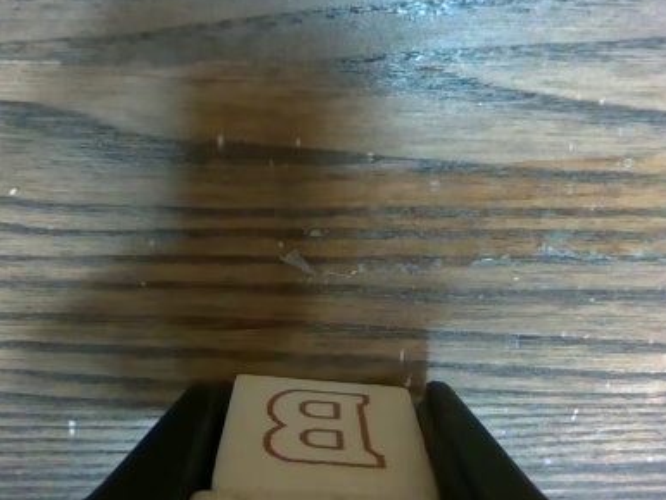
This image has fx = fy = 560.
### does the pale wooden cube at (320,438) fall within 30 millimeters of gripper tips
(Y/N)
Y

